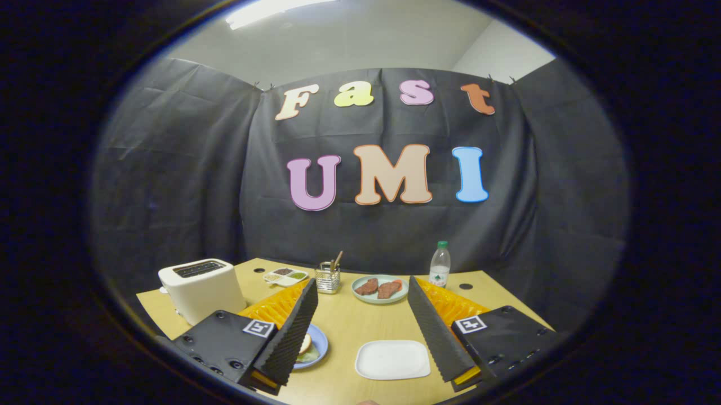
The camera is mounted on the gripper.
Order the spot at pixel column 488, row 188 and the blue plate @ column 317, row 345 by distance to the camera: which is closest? the blue plate @ column 317, row 345
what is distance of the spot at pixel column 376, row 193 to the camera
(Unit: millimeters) 911 mm
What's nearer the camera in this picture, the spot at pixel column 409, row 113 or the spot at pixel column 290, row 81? the spot at pixel column 409, row 113
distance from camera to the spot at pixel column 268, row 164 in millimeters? 1006 mm
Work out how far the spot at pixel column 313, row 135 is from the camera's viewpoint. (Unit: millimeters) 981 mm
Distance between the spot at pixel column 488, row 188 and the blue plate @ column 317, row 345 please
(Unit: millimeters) 1005 mm
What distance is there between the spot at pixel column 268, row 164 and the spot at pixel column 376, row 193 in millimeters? 704 mm
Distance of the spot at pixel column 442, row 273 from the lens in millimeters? 514 mm
